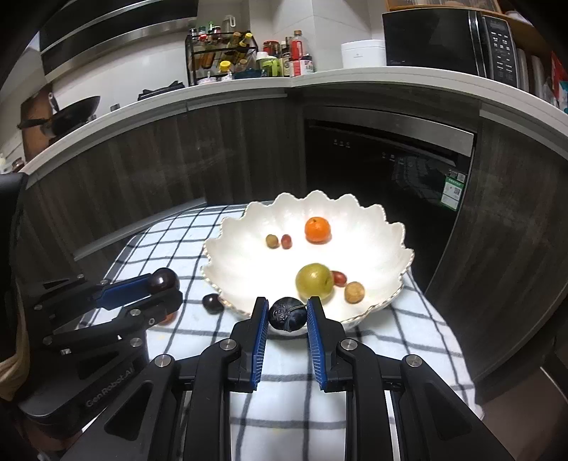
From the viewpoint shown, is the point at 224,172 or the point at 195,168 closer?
the point at 195,168

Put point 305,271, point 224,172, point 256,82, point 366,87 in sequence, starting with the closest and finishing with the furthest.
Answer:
1. point 305,271
2. point 366,87
3. point 256,82
4. point 224,172

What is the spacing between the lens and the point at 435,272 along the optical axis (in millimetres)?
463

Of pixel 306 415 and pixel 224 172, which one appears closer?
pixel 306 415

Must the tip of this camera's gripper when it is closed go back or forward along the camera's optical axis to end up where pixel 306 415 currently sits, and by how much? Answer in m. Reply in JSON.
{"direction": "forward", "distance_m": 0.035}

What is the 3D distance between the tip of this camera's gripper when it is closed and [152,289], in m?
0.106

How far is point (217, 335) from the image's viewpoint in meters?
0.250

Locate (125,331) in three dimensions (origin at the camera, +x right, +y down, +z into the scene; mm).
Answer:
(-86, 47, 86)

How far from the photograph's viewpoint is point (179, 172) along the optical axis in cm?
63.0

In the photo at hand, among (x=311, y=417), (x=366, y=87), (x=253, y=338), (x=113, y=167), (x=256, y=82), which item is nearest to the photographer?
(x=253, y=338)

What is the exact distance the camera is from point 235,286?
286 mm

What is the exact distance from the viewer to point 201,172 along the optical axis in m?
0.671

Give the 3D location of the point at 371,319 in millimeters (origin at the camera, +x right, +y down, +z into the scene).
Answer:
(105, 94, 246)

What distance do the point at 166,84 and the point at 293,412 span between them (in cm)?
135.2

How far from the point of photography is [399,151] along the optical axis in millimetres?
444

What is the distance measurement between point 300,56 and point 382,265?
860 mm

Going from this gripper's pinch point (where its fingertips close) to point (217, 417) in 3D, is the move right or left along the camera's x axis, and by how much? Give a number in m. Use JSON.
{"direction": "left", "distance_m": 0.019}

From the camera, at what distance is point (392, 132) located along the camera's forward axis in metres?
0.434

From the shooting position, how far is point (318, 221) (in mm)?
365

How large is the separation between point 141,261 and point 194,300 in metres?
0.181

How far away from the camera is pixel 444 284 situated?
0.444 m

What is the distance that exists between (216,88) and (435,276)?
0.828m

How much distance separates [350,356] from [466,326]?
57.6cm

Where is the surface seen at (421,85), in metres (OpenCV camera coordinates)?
(0.278, -0.326, 0.296)

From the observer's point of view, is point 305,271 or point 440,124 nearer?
point 305,271

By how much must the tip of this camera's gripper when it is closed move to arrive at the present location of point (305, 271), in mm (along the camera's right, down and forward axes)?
(22, -4, 133)

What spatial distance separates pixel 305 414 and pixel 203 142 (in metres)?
0.732
